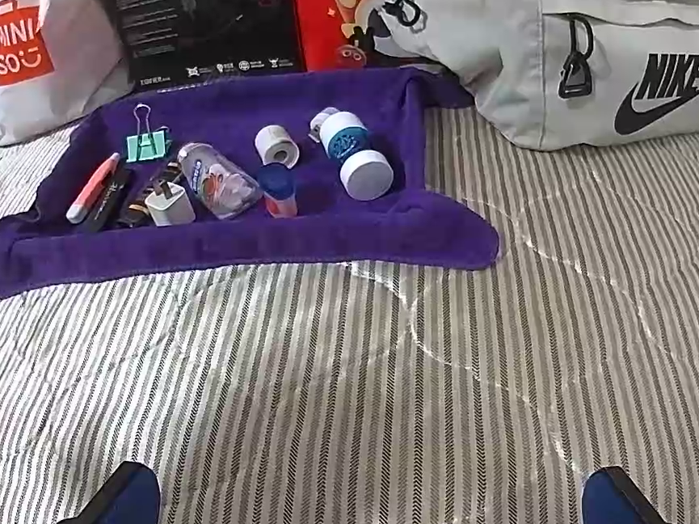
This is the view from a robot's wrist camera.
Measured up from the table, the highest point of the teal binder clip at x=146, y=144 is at 1.0 inches.
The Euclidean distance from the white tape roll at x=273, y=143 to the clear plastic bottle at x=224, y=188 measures 2.3 inches.
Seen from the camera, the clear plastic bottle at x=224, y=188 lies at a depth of 13.2 inches.
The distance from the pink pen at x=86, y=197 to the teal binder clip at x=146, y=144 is 3.0 inches.
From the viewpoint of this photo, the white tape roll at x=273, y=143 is 14.3 inches away.
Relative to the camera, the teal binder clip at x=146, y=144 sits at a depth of 16.1 inches.
